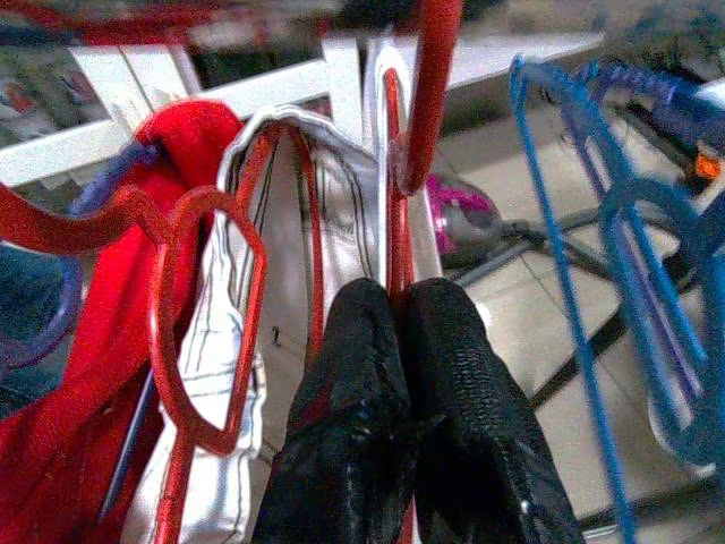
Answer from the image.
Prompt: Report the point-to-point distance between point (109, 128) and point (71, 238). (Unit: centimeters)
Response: approx. 77.6 centimetres

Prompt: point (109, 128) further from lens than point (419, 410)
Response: yep

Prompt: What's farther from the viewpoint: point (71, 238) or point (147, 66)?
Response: point (147, 66)

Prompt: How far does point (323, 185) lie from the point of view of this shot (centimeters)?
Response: approx. 22.2 centimetres

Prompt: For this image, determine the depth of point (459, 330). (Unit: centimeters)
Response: approx. 7.4 centimetres

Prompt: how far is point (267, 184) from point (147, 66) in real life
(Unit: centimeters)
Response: approx. 63.3 centimetres

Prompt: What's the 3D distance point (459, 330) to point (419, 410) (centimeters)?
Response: approx. 1.4 centimetres

